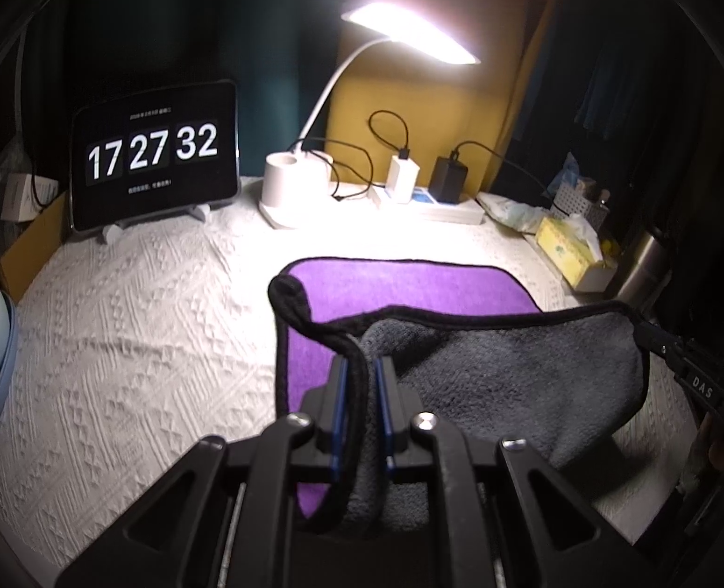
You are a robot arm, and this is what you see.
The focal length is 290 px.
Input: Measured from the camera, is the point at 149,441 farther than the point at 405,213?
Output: no
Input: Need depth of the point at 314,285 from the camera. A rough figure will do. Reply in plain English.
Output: The depth is 0.27m.
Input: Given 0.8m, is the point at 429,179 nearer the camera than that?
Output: yes
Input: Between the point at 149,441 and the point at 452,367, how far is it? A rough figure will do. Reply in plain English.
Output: Roughly 0.20m.
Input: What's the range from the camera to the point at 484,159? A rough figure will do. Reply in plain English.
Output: That's 0.42m.
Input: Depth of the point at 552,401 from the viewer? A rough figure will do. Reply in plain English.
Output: Depth: 0.13m.
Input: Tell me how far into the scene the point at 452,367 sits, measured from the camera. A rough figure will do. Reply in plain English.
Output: It's 0.14m away.
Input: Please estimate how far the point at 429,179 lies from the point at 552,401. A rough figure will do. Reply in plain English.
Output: ~0.40m
